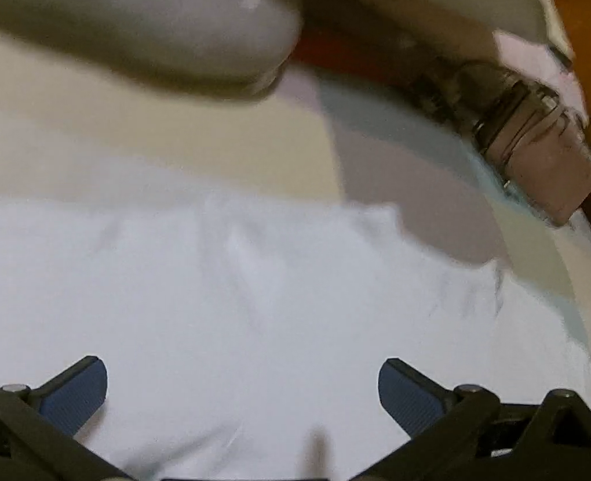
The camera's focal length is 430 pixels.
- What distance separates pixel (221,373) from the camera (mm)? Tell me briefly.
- 189 mm or so.
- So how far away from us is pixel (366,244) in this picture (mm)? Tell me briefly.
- Looks like 297 mm.
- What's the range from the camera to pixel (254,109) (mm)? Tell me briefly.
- 343 mm, roughly.
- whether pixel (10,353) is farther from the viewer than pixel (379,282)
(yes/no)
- No.
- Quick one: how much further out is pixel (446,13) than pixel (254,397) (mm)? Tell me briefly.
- 335 mm more distance.
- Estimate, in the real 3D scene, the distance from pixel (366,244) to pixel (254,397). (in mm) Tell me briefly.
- About 144 mm apart.
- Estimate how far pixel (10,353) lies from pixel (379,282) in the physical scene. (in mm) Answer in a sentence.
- It comes to 222 mm.
